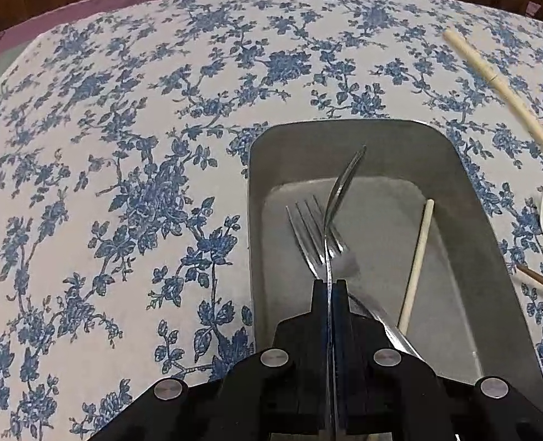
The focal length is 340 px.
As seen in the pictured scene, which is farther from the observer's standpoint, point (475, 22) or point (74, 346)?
point (475, 22)

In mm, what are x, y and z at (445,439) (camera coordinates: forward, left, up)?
(49, -31, -43)

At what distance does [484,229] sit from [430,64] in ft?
0.854

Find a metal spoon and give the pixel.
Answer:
[338, 194]

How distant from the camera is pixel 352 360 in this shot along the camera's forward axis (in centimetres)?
8.3

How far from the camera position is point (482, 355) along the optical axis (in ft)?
0.518

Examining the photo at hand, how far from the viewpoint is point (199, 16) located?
0.420 meters

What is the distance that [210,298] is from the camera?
197mm

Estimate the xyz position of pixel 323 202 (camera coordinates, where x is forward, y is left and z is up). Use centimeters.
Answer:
(22.5, -3.5, 1.2)

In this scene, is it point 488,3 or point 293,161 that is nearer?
point 293,161

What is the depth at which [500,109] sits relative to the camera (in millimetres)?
282

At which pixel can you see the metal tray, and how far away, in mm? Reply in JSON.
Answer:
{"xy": [491, 250], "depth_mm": 150}

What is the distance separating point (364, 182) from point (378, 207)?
0.022m

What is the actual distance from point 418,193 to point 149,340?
202 millimetres

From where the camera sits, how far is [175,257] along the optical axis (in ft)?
0.699

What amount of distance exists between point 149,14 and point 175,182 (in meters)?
0.380

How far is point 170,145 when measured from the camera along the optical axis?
270 mm

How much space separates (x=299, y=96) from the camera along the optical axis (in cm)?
29.7

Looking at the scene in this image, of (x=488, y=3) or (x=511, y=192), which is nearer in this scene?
(x=511, y=192)
